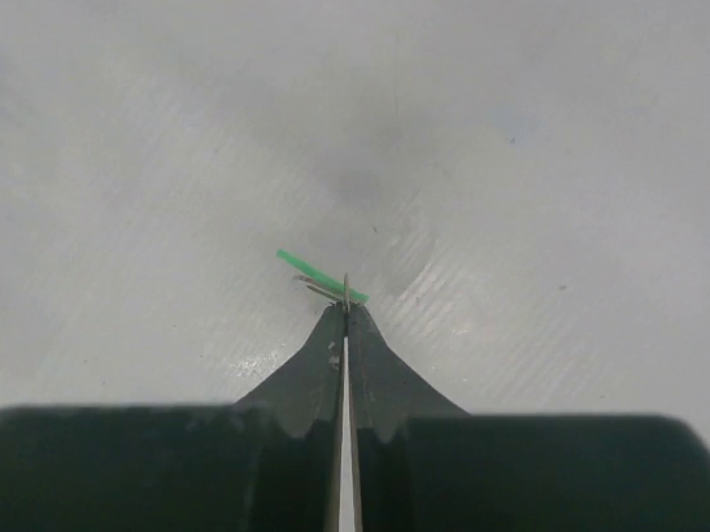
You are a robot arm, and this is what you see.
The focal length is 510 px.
camera-to-green key at pixel 318,275 distance - 9.9 inches
distance camera to pixel 290,288 - 9.9 inches
pixel 517,8 depth (from camera) - 9.3 inches
